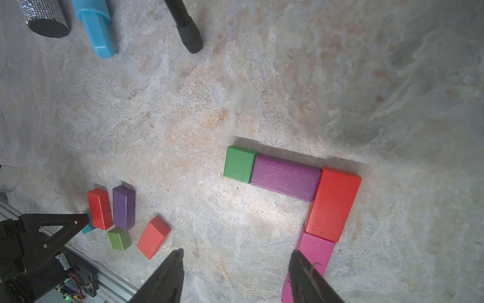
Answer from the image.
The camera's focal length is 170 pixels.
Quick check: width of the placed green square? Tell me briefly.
Around 3.1 cm, I'd say.
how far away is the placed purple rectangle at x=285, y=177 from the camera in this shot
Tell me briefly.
It's roughly 16.2 cm from the lens.
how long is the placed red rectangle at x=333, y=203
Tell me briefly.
It measures roughly 6.2 cm.
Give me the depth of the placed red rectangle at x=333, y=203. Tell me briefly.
Close to 15.1 cm.
